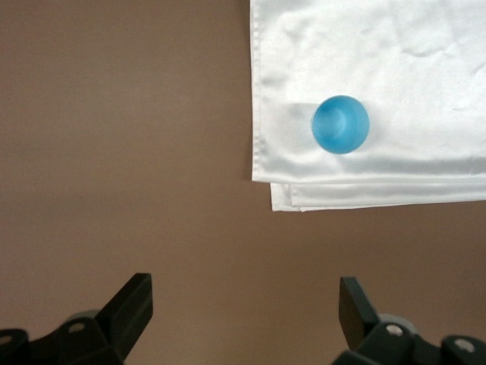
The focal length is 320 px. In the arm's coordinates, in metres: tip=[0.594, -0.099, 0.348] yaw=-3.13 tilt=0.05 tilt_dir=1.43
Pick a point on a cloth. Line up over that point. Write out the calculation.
Cloth: pixel (396, 68)
Where the gripper would land: (261, 181)
Gap right in the image ≈ 0.205 m
Gap up in the image ≈ 0.168 m
Image right, in the arm's axes = (cos(yaw), sin(yaw)) = (cos(-3.13), sin(-3.13)) = (-1.000, -0.012)
Image up, in the arm's axes = (-sin(yaw), cos(yaw)) = (0.012, -1.000)
Move = gap right · image right + gap up · image up = 0.205 · (-1.000, -0.012) + 0.168 · (0.012, -1.000) = (-0.203, -0.170) m
Target = tip + move = (0.594, -0.099) + (-0.203, -0.170) = (0.391, -0.269) m
Length of the move = √((-0.203)² + (-0.170)²) = 0.265 m
Already lined up (within 0.02 m)? 0.265 ≥ 0.02, so no
